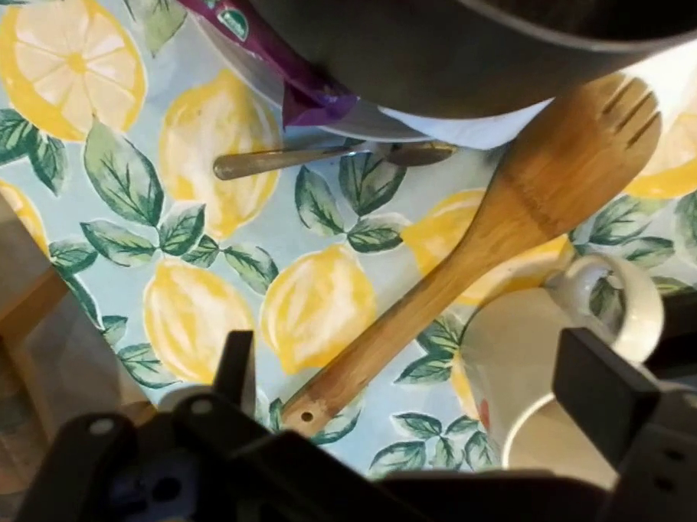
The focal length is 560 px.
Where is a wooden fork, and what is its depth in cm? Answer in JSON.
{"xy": [459, 261], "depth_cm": 30.4}
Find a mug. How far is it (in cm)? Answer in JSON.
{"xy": [508, 349], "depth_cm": 27.8}
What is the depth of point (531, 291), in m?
0.31
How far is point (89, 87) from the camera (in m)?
0.30
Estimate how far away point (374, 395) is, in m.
0.35
